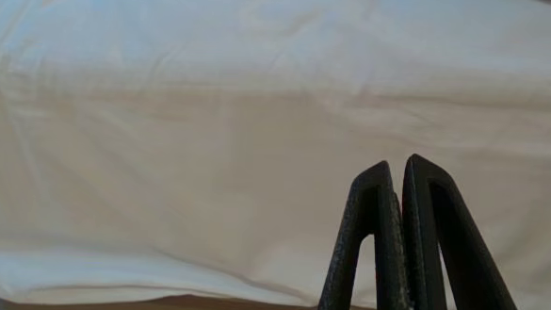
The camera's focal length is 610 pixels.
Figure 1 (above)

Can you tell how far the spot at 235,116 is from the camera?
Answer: Roughly 0.530m.
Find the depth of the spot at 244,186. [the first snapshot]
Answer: Its depth is about 0.556m.
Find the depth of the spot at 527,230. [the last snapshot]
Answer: Roughly 0.496m from the viewpoint.
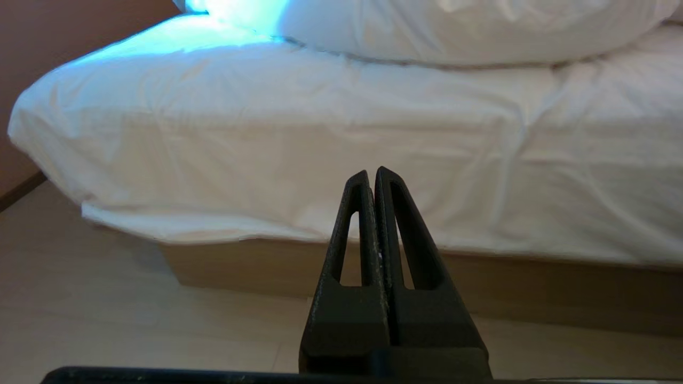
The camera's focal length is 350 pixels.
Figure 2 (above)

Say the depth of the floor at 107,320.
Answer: Roughly 0.910m from the viewpoint.
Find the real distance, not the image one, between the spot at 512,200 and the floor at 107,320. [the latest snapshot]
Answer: roughly 1.001m
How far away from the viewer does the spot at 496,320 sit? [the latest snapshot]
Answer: About 0.821m.
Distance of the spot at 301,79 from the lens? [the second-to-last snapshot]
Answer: Close to 0.504m.
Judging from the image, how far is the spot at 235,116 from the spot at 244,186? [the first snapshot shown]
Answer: approx 0.065m
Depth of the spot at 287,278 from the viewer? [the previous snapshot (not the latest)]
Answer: It's roughly 0.580m from the lens.
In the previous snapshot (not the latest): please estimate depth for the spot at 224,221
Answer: It's 0.579m away.
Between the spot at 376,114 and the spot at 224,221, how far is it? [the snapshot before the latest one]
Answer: Around 0.180m.
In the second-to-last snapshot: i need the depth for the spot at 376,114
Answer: Maybe 0.494m.
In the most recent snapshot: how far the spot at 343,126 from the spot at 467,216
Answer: Just about 0.244m.
